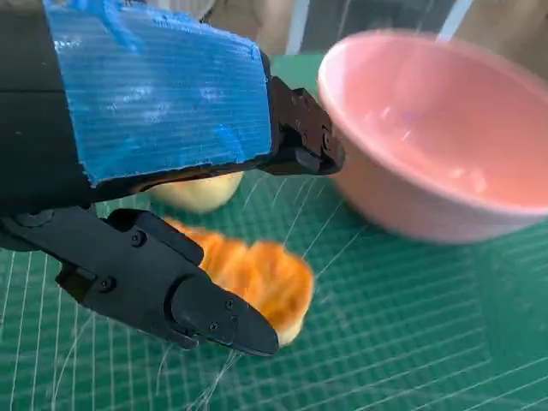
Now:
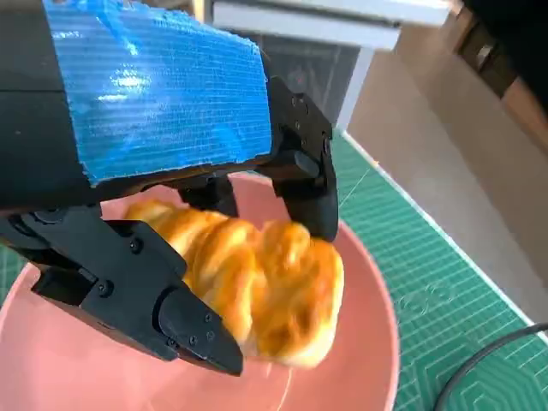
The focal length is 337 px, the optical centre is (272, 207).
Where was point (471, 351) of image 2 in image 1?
out of view
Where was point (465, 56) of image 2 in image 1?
out of view
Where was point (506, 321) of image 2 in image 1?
out of view
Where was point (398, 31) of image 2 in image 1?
out of view
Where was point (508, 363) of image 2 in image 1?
out of view
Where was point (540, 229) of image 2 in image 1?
out of view
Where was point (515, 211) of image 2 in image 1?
out of view
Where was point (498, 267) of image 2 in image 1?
out of view
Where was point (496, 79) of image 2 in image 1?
out of view
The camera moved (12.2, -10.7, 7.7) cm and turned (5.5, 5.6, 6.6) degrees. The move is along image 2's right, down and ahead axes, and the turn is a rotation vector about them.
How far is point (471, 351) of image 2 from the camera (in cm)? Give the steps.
Same point in image 1: out of view, so can't triangulate
Depth ≈ 27.5 cm
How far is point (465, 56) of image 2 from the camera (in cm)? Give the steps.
Same point in image 1: out of view, so can't triangulate
Depth ≈ 257.4 cm
